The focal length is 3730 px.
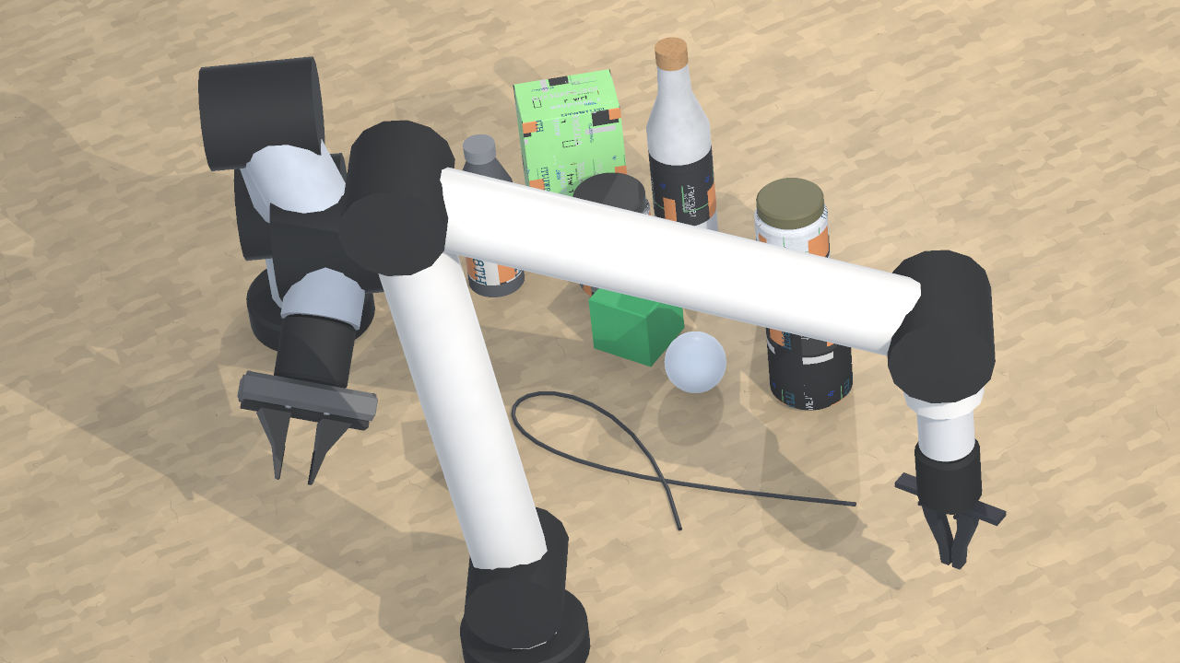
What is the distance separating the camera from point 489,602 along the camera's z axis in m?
3.091

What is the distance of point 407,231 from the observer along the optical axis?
283.7 centimetres

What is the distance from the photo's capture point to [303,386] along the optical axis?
127.08 inches

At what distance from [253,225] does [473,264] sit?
230 millimetres

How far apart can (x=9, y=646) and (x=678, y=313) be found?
695 mm

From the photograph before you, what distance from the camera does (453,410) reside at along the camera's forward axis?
2.972m

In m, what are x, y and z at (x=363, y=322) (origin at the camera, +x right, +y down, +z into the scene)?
(-0.214, -0.008, 3.524)

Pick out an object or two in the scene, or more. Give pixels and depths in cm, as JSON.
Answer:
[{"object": "ball", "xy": [695, 362], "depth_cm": 338.9}, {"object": "bottle", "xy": [679, 144], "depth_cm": 348.7}]

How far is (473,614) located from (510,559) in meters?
0.062

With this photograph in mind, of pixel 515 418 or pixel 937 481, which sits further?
pixel 515 418

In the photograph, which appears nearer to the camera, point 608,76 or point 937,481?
point 937,481

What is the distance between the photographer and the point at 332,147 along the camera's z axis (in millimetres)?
3762

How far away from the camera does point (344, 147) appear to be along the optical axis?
3760 mm

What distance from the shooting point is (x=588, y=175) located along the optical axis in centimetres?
353.2

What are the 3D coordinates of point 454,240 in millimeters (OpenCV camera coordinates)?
(-104, -70, 2859)

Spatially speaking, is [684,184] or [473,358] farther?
[684,184]

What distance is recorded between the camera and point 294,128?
3224mm

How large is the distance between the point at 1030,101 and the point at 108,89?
95.2 centimetres
